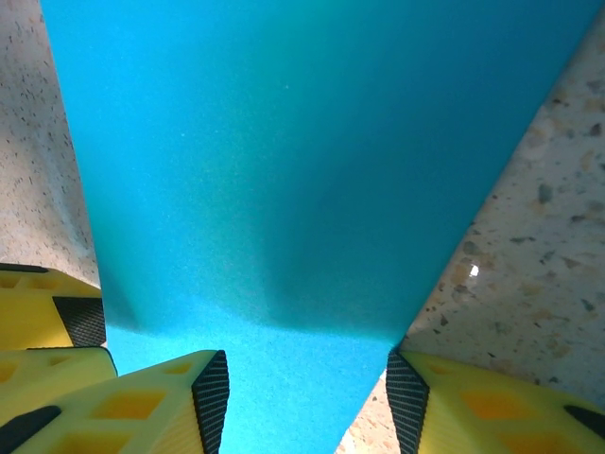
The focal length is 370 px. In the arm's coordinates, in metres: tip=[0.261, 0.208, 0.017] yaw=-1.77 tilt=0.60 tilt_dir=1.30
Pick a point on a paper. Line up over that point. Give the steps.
Paper: at (284, 170)
Where the gripper would land: (326, 349)
Offset right in the picture ≈ -0.011 m
Offset up in the picture ≈ 0.048 m
Picture right, in the arm's axes = (cos(yaw), sin(yaw)) = (cos(-1.77), sin(-1.77)) = (-0.198, -0.980)
Picture up, in the arm's axes = (-sin(yaw), cos(yaw)) = (0.980, -0.198)
Move = offset right · picture right + offset up · picture up = -0.011 · (-0.198, -0.980) + 0.048 · (0.980, -0.198) = (0.049, 0.001) m
New position = tip + move = (0.261, 0.208) + (0.049, 0.001) = (0.310, 0.209) m
Distance to move = √(0.049² + 0.001²) = 0.049 m
Lined up to begin with (within 0.02 m)? 0.049 ≥ 0.02, so no
